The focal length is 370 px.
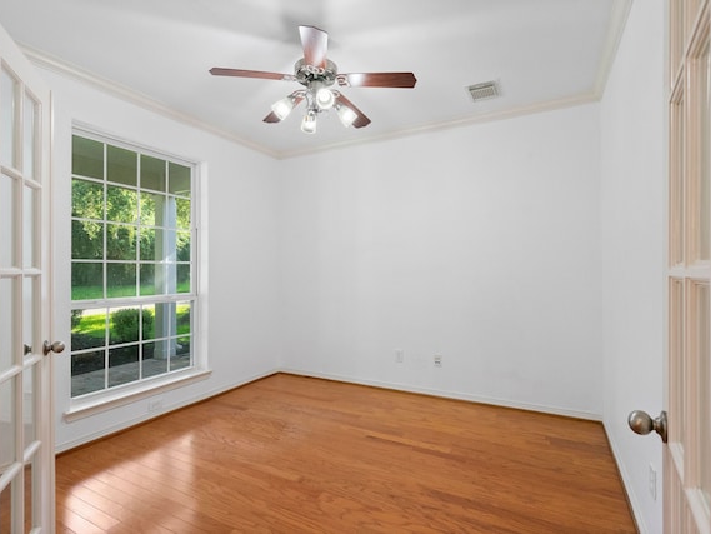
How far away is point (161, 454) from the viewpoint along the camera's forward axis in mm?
2459

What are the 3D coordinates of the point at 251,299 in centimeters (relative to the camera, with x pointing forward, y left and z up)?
(400, 112, -35)

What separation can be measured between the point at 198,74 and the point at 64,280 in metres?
1.69

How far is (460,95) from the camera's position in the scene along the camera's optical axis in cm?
296

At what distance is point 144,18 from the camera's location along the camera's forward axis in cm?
204

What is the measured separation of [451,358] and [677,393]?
2.79 metres

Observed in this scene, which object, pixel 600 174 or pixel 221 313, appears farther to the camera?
pixel 221 313

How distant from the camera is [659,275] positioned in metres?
1.43

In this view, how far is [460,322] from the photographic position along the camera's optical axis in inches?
135

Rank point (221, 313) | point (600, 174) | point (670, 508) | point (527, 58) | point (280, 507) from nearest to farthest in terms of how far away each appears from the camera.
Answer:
point (670, 508), point (280, 507), point (527, 58), point (600, 174), point (221, 313)

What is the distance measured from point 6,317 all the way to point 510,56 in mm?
2943

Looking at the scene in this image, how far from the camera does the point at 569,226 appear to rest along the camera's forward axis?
3.02 meters

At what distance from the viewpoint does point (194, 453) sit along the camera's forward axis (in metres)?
2.47

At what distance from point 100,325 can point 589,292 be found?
381 centimetres

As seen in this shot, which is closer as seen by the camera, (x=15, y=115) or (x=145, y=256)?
(x=15, y=115)

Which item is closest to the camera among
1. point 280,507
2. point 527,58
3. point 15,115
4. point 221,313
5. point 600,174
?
point 15,115

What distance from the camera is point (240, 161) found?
12.7 feet

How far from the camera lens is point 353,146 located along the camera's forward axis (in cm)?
395

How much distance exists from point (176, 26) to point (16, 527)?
8.03 feet

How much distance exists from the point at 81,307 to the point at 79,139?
1.22 meters

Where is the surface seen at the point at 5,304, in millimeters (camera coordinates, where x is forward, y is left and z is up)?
(1261, 1199, -129)

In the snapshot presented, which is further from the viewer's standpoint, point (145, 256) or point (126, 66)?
point (145, 256)

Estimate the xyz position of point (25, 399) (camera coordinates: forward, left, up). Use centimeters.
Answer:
(140, 126, -50)
